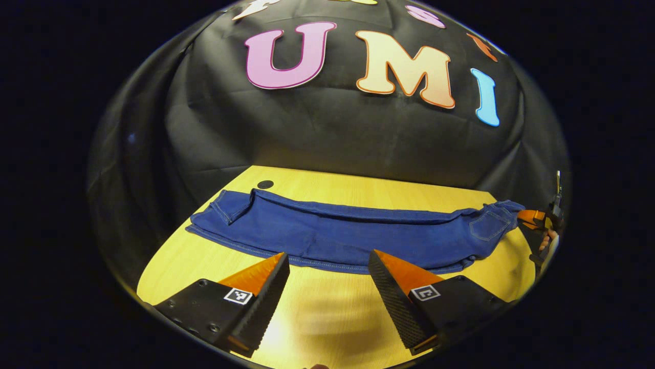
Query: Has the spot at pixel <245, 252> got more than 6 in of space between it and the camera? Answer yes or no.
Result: Yes.
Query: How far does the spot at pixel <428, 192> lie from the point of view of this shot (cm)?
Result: 48.9 cm.
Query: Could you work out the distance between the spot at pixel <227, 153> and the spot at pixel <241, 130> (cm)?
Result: 13.3 cm.
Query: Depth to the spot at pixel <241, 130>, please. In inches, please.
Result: 20.4 in.
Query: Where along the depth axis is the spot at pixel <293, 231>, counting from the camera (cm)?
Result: 34.0 cm.
